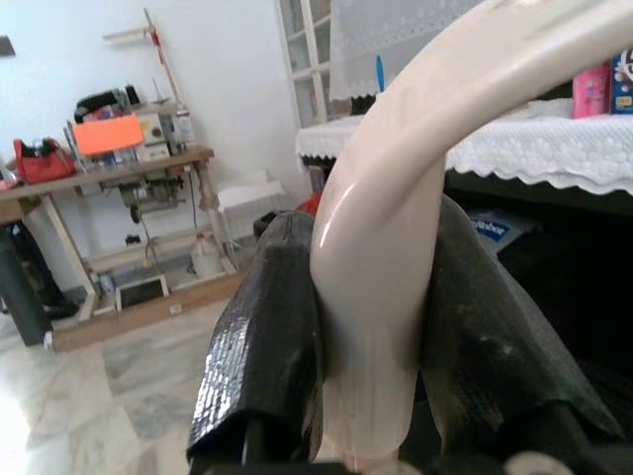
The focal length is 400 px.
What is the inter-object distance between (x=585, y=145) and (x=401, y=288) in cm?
78.3

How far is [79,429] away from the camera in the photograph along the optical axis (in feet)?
4.092

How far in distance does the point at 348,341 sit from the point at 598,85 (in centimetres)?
84.0

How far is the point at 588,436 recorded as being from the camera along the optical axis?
76 mm

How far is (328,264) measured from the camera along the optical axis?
63 mm

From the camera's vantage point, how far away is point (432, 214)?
61 millimetres

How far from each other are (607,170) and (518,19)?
0.747m

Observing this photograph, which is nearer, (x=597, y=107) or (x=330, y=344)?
(x=330, y=344)

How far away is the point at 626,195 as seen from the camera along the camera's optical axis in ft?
2.227

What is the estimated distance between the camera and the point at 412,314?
0.229ft

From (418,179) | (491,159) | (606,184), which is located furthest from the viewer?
(491,159)

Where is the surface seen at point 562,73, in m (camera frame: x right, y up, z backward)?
(0.042, 0.026, -0.068)

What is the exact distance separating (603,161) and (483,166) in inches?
9.93

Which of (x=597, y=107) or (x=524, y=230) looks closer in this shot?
(x=597, y=107)

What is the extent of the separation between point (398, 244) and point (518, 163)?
0.874 meters

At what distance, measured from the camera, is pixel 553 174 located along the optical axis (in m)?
0.764

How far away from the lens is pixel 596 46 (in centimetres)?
6.4

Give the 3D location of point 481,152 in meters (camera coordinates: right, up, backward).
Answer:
(0.370, 0.168, -0.896)

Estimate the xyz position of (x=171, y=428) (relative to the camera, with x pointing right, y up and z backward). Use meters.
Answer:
(-0.432, -0.601, -1.189)

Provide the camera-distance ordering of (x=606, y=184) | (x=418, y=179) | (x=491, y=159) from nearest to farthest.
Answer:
(x=418, y=179) → (x=606, y=184) → (x=491, y=159)

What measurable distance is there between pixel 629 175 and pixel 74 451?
4.957 feet

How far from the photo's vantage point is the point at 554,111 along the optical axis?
2.770 ft

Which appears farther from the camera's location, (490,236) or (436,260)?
(490,236)
